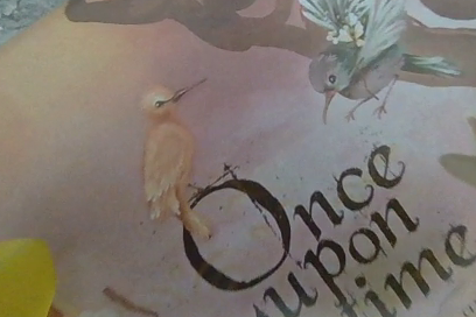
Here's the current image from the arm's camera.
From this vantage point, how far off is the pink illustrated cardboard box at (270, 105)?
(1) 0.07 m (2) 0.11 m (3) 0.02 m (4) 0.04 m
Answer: (2) 0.11 m
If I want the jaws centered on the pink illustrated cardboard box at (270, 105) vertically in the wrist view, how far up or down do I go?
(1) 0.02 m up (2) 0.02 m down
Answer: (1) 0.02 m up
